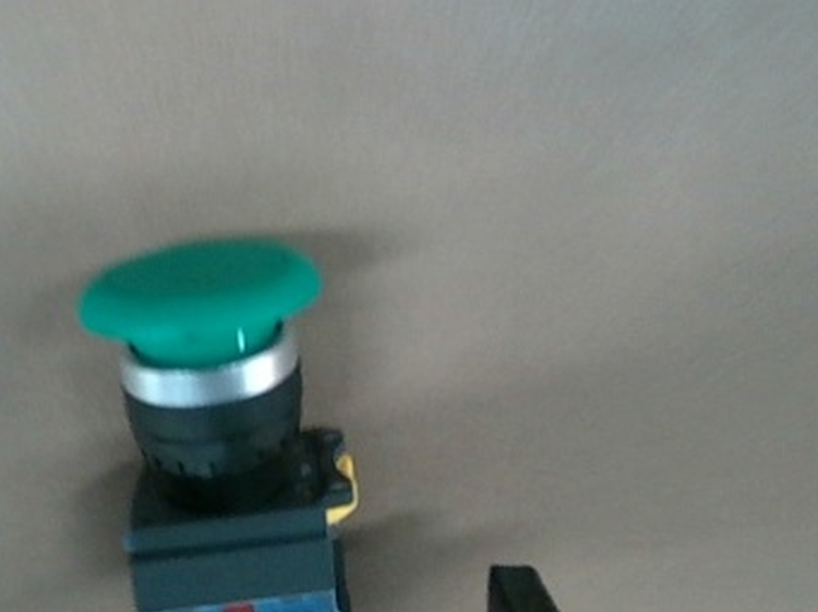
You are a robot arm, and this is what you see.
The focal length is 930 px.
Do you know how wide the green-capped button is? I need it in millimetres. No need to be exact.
37
